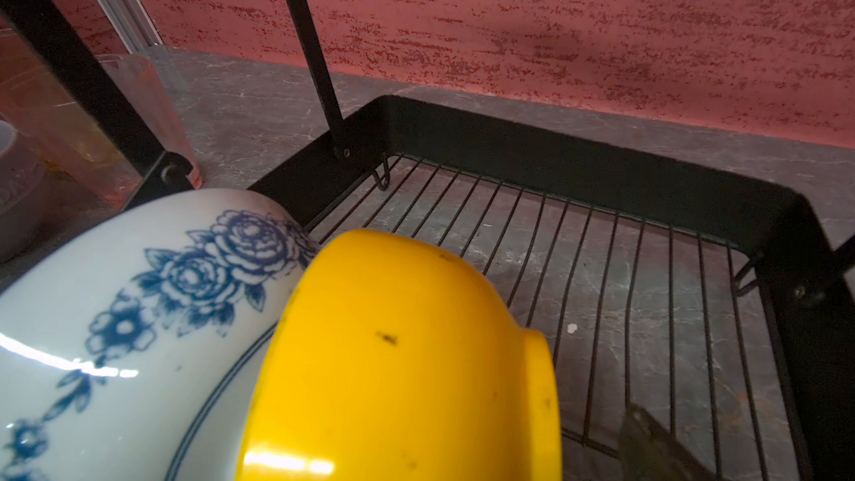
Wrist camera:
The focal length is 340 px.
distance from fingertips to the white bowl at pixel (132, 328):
8.6 centimetres
